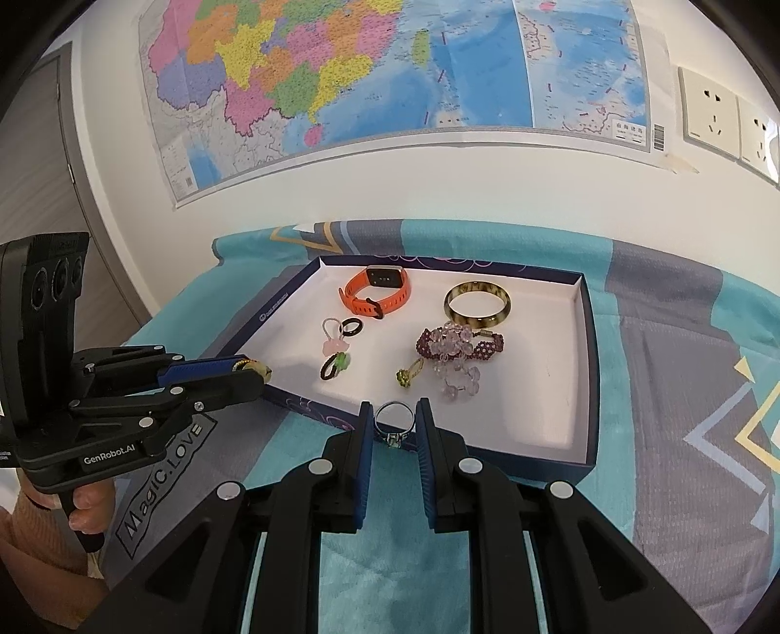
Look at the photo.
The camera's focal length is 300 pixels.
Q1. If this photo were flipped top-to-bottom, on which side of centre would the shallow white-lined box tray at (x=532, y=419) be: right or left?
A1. right

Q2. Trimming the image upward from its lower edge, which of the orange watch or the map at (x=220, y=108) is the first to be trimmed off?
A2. the orange watch

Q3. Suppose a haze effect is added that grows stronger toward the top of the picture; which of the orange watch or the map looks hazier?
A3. the map

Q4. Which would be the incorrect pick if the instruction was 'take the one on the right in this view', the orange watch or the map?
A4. the map

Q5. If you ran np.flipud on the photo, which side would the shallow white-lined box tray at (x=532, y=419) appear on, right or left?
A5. right

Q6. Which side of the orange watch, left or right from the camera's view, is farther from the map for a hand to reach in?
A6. right

